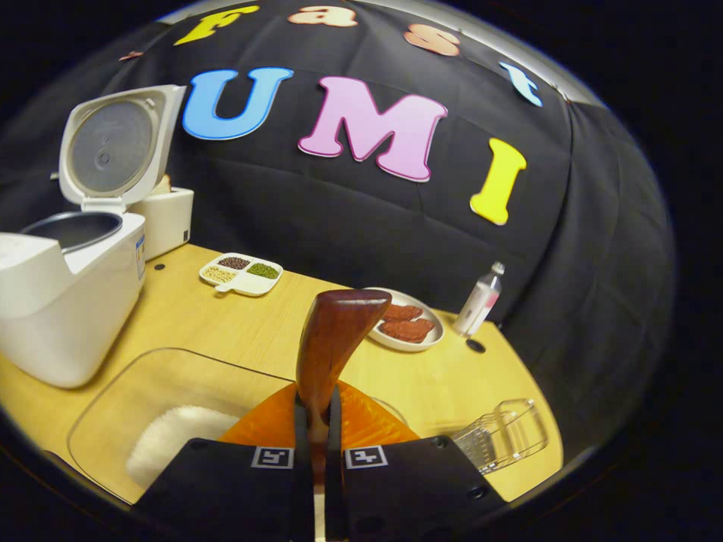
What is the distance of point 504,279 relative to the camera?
0.74m

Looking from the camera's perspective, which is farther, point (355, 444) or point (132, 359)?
point (132, 359)

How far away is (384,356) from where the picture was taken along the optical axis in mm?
359

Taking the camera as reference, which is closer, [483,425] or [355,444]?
[355,444]

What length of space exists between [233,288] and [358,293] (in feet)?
1.27

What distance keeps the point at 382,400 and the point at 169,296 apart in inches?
15.50

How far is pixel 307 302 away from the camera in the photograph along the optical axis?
0.45 m

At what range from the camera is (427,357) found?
15.11 inches

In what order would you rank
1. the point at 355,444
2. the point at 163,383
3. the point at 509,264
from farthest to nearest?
the point at 509,264 → the point at 163,383 → the point at 355,444

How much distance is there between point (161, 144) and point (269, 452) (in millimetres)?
418

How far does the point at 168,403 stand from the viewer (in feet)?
0.50

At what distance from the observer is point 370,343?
0.38 metres

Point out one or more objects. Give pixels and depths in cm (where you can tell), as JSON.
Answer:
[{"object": "small bottle", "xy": [480, 300], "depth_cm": 47.4}, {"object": "wooden spoon", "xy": [337, 331], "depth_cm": 9.2}, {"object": "clear ridged holder", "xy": [504, 432]}, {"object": "clear bin", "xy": [151, 391]}, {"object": "cooker", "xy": [51, 300]}, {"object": "white box", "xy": [166, 217], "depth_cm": 40.7}]

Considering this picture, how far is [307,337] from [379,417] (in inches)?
2.30

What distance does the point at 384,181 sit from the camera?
588mm

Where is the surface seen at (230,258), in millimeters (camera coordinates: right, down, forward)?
(-308, -35, 513)

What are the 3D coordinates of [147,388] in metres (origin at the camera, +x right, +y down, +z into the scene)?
(-0.224, 0.150, 0.152)

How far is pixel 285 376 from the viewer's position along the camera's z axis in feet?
0.87
